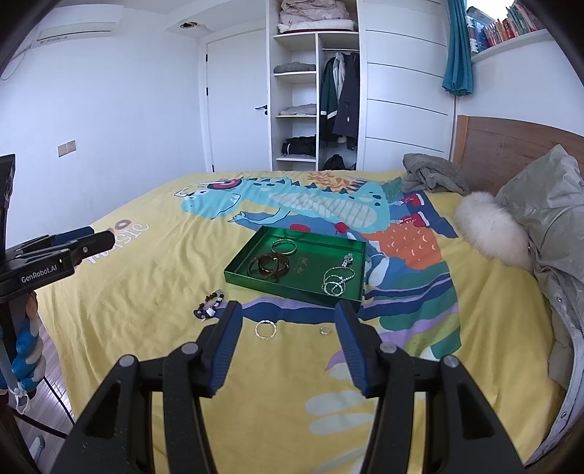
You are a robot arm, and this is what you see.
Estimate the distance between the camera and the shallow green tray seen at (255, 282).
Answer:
Depth: 1.5 feet.
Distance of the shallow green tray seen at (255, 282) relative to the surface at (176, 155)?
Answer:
About 7.6 feet.
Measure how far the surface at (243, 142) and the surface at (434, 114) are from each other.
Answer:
Close to 6.5 feet.
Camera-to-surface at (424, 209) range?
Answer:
Its depth is about 2.3 feet.
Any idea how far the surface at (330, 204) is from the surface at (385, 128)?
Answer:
They're about 3.4 feet apart.
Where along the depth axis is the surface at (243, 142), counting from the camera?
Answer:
Somewhere near 7.7 feet.
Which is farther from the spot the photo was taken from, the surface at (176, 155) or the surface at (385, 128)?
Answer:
My answer is the surface at (176, 155).
